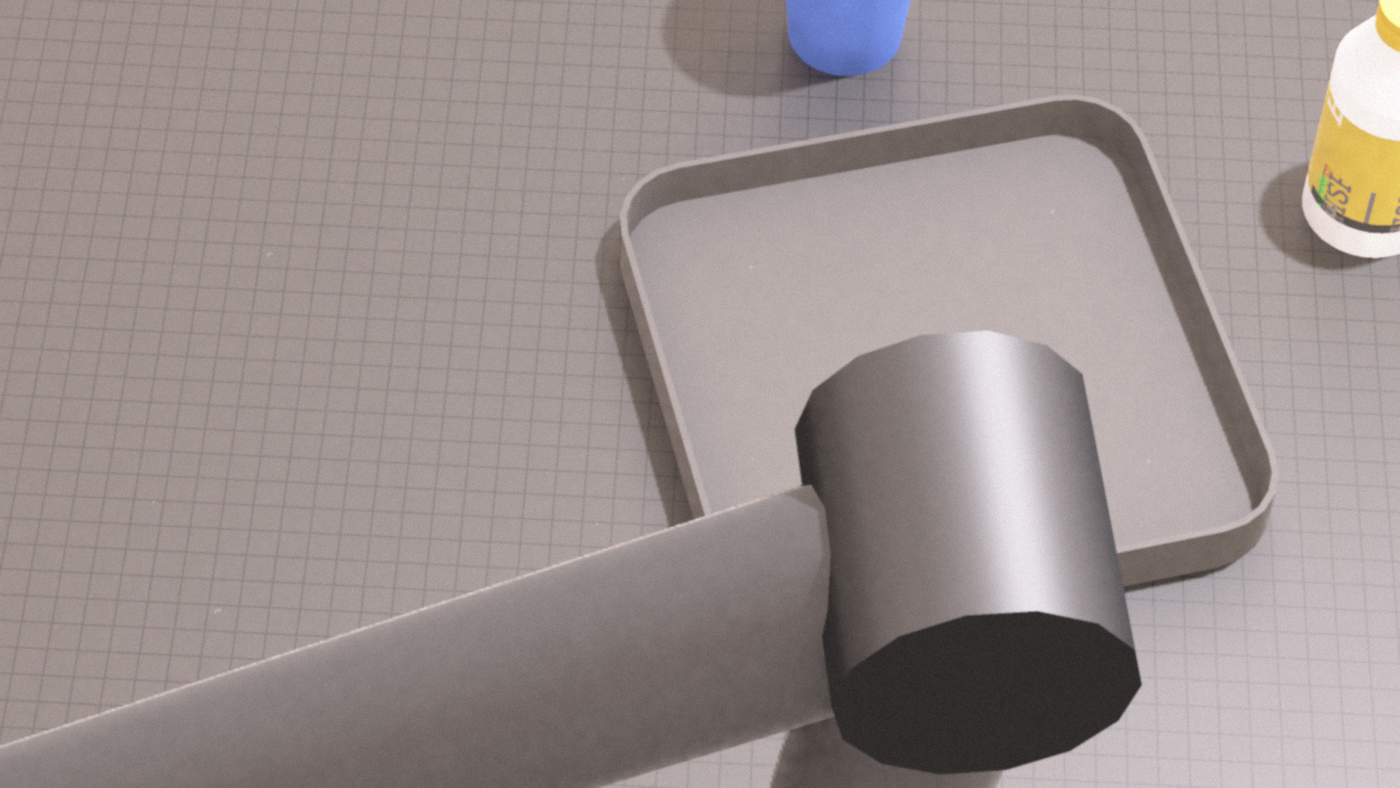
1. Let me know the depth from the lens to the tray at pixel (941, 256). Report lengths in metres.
1.46
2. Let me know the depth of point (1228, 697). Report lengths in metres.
1.35
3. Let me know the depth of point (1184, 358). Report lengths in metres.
1.44
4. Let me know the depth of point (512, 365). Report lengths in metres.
1.43
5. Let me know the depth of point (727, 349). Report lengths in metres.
1.44
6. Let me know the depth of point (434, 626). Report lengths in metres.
0.73
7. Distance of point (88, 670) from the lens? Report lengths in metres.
1.35
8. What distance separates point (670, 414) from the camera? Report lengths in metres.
1.40
